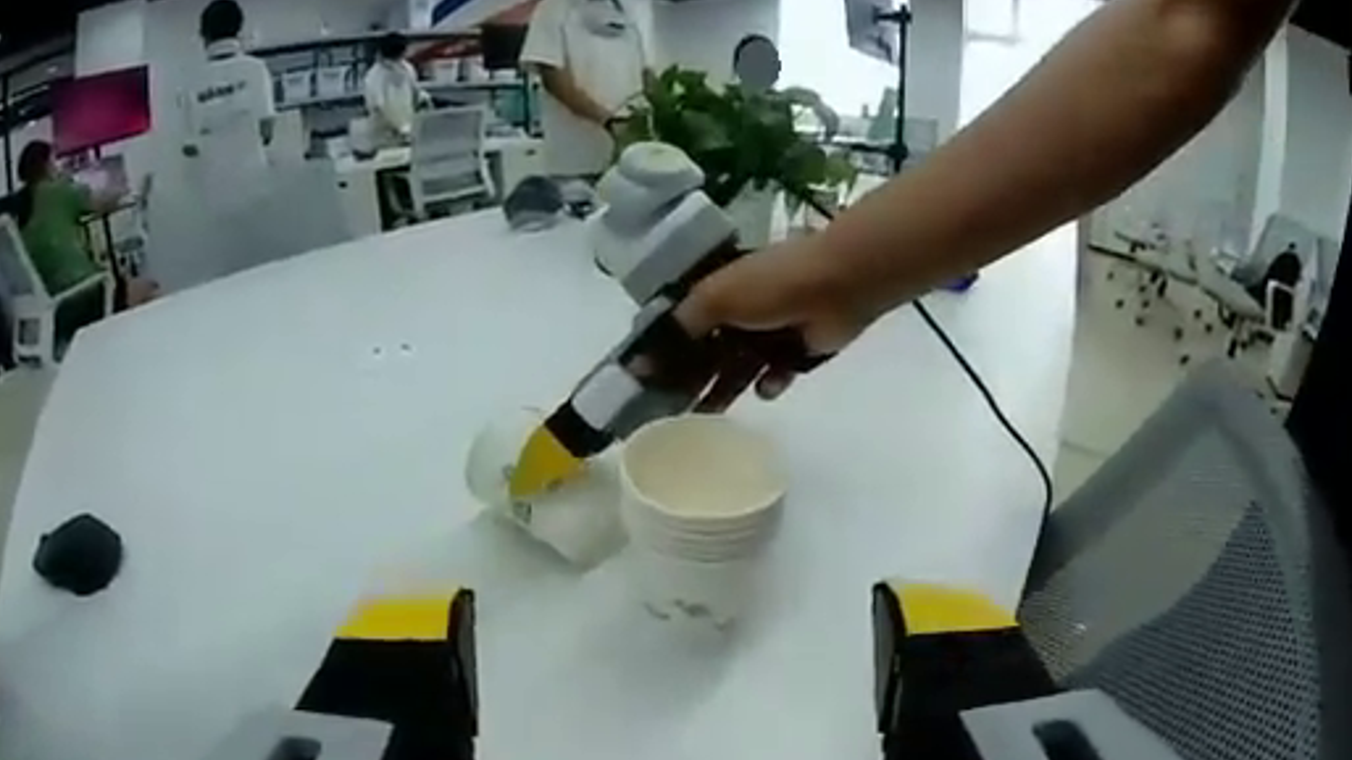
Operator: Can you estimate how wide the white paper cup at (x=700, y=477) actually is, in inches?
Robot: 2.5 in or so.
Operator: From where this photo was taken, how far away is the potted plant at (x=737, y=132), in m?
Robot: It's 0.805 m away.
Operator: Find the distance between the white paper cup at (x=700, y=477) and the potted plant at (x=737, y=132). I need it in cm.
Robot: Close to 67.3 cm.
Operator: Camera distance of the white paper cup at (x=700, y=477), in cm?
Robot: Close to 24.6 cm.
